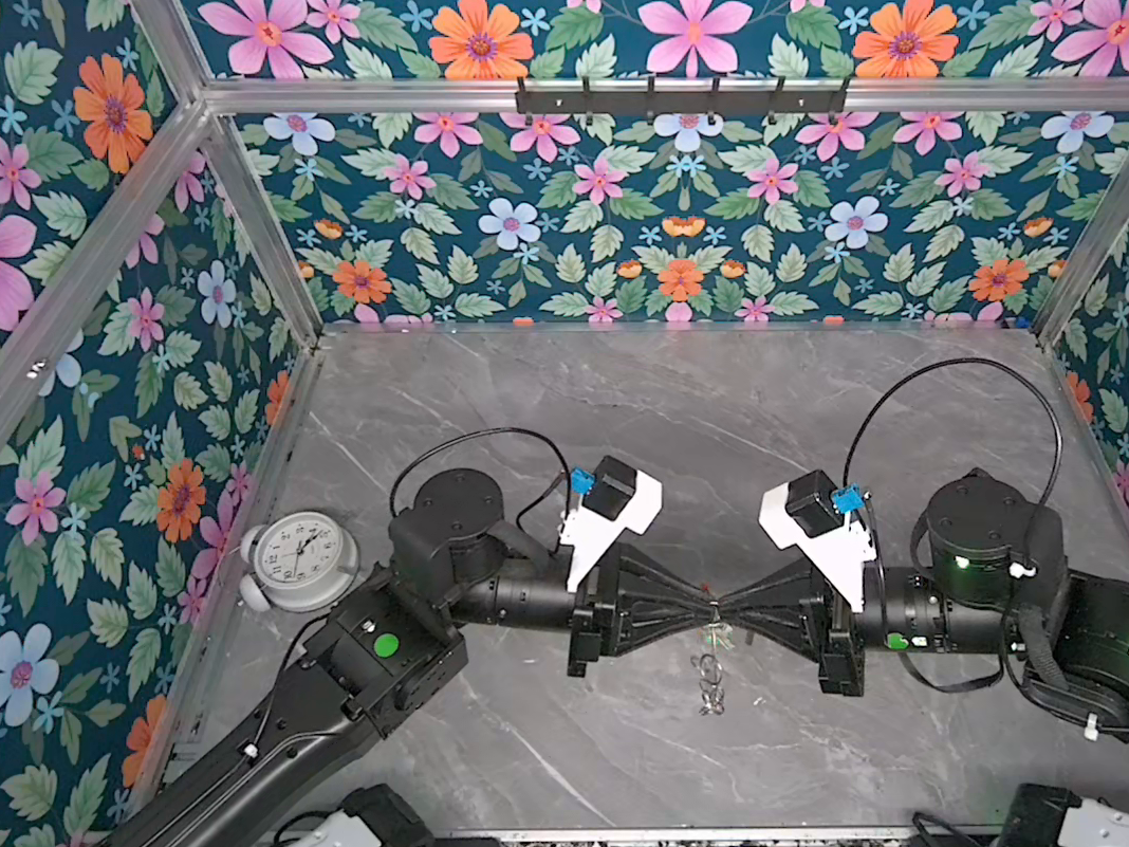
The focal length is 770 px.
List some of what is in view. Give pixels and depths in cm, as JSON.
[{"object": "white alarm clock", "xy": [297, 560], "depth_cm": 92.8}]
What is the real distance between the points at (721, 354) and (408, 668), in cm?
80.6
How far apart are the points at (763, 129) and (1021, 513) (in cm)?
70.3
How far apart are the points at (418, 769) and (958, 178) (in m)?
1.001
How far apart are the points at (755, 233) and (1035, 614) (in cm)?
78.7
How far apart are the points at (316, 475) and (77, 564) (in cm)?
30.9
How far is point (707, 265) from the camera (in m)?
1.188
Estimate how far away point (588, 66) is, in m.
0.937
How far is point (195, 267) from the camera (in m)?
0.978
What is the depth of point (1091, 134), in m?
1.015
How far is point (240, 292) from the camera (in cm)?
108.4
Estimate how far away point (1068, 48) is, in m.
0.919
